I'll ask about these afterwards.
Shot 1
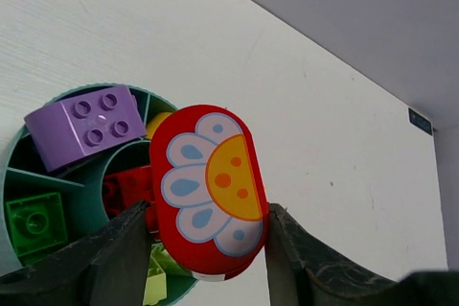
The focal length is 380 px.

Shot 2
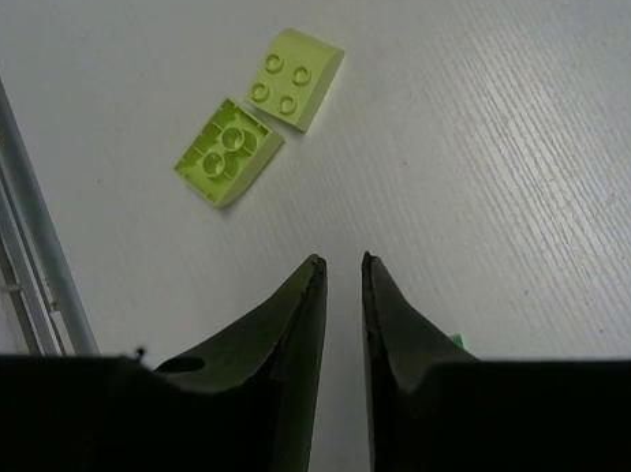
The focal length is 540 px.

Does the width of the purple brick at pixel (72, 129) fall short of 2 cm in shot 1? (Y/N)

N

